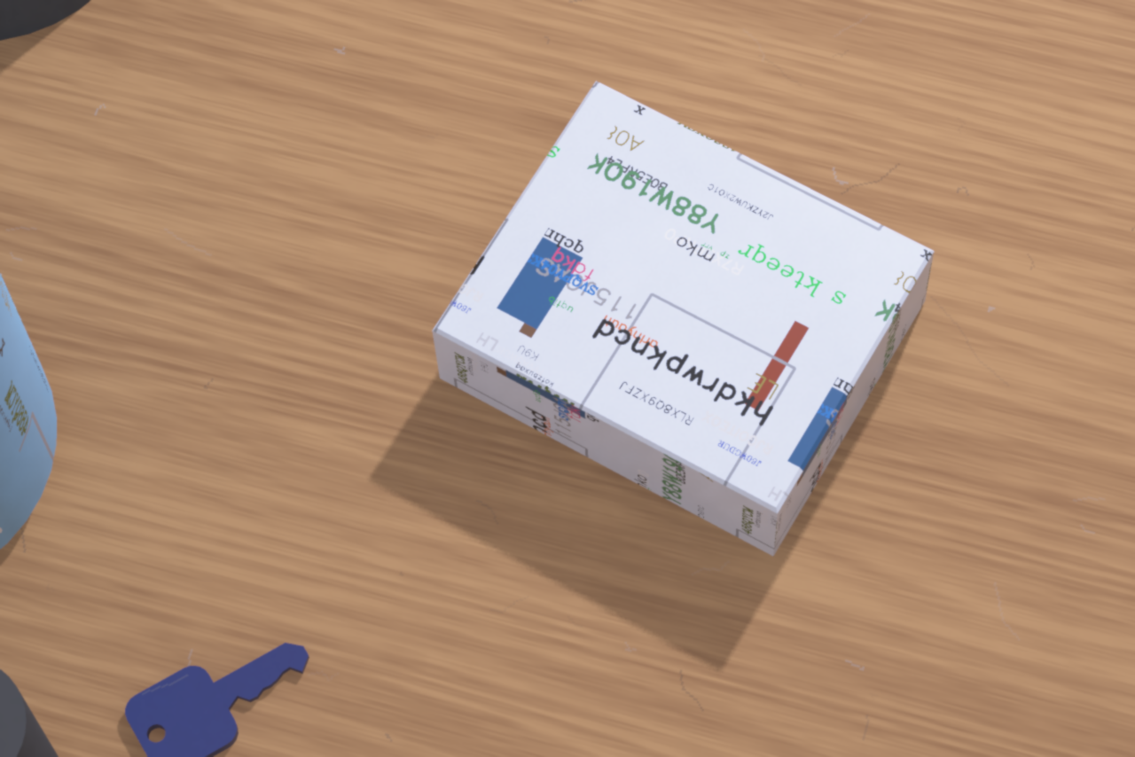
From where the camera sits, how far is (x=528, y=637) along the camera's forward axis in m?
0.696

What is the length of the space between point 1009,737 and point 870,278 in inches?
4.05

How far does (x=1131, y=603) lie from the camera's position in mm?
696

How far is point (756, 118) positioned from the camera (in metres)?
0.745

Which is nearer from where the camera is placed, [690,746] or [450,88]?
[690,746]

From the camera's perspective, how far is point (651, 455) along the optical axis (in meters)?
0.689

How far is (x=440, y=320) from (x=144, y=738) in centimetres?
11.0

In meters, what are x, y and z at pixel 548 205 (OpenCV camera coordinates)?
(-0.004, -0.038, 0.707)

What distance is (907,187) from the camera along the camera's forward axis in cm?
73.7

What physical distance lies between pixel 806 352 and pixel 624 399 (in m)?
0.040

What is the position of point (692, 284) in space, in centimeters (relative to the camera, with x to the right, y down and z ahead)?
(2.7, -2.0, 69.8)

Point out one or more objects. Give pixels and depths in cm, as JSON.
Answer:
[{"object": "box", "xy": [683, 316], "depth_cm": 69.5}]

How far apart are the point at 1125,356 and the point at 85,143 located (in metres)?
0.243

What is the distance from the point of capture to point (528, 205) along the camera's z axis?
0.707 m

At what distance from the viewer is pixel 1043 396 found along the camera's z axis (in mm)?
716

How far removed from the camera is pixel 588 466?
0.712m

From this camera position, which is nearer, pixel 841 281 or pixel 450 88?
pixel 841 281
